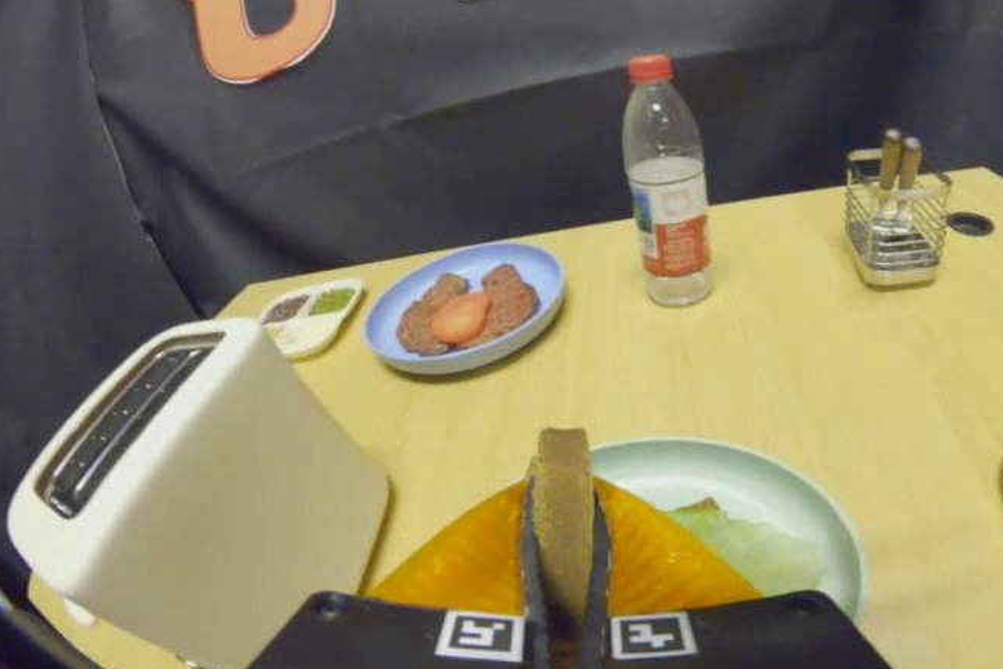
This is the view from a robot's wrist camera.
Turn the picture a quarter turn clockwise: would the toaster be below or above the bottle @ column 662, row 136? Above
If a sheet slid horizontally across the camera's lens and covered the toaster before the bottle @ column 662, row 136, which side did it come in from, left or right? Left
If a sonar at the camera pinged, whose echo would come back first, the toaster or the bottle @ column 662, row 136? The toaster
